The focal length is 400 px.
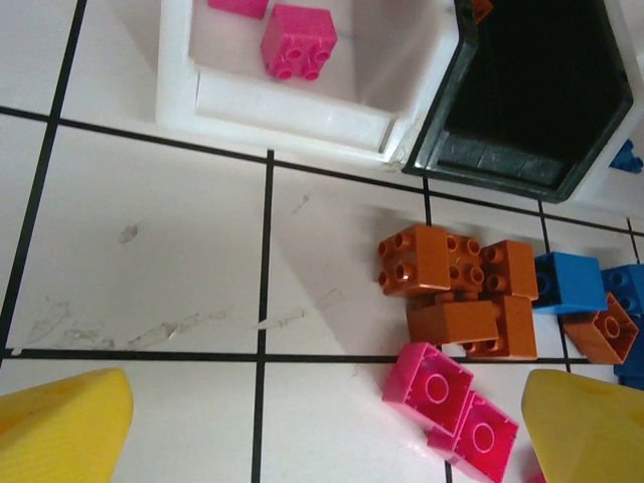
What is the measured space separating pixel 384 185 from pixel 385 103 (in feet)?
0.16

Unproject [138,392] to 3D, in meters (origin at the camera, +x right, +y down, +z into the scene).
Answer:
(-0.073, 0.060, 0.160)

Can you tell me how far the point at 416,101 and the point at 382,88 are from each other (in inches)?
1.36

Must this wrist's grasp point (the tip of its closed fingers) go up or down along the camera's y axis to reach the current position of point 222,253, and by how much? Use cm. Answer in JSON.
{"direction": "up", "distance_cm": 3.0}

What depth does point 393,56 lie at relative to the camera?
0.21 meters

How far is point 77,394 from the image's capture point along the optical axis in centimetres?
7.7

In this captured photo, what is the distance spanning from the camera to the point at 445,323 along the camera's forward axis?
0.620 ft

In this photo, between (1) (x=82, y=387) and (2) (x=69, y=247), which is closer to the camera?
(1) (x=82, y=387)

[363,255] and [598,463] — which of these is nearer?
[598,463]

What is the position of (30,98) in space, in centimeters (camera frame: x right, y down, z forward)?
(-12.8, -6.5, 17.5)

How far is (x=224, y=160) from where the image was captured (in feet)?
0.66

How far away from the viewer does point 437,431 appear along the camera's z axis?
7.37 inches

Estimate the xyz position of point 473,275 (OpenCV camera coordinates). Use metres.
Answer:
(0.084, 0.017, 0.218)

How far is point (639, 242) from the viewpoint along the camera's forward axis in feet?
1.04

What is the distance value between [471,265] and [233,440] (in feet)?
0.49

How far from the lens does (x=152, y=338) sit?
167 mm

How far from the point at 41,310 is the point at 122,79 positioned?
0.11 m

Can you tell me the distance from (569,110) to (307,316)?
0.674 feet

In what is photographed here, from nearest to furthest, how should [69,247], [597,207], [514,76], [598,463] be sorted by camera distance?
[598,463] < [69,247] < [597,207] < [514,76]

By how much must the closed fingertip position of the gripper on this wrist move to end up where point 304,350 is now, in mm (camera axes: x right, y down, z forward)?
(-9, 17, 97)

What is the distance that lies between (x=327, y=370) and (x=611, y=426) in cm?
13.6

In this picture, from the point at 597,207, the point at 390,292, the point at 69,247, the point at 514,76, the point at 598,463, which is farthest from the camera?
the point at 514,76

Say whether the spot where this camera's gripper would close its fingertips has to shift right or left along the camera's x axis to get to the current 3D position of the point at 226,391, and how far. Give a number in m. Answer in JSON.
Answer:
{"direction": "left", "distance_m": 0.042}

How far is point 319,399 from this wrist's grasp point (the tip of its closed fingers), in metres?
0.10

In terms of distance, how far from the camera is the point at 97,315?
0.16m

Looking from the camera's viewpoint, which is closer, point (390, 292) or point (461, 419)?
point (461, 419)

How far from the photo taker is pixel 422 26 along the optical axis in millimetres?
185
